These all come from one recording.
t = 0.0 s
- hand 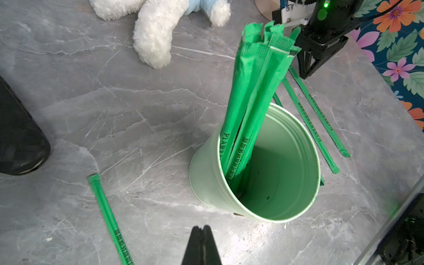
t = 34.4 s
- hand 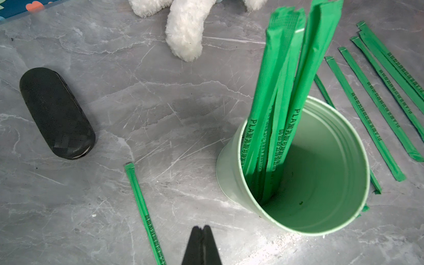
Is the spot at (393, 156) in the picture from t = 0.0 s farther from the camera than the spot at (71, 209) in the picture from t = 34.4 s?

Yes.

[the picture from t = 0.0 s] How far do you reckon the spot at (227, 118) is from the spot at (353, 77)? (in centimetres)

50.4 centimetres.

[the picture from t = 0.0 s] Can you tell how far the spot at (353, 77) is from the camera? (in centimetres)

47.3 centimetres.

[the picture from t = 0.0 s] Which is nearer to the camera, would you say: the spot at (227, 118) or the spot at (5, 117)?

The spot at (227, 118).

